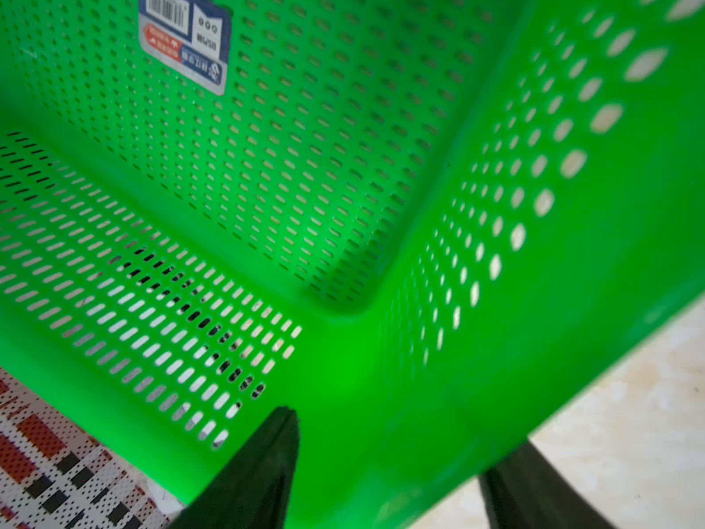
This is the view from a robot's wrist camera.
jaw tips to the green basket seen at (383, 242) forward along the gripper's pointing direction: 3.3 inches
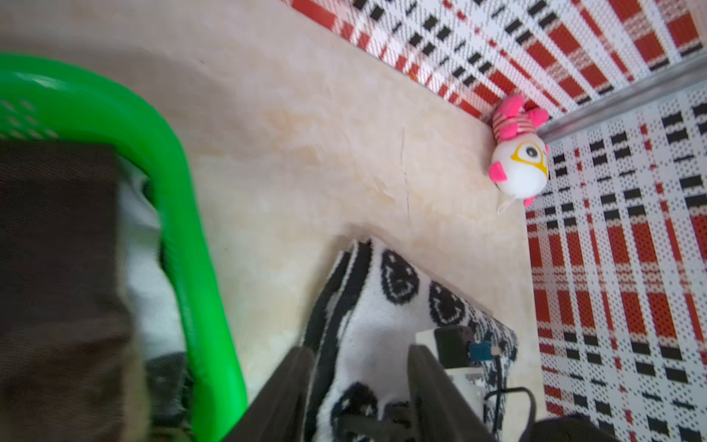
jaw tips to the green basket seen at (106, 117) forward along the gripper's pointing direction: 4.0 inches
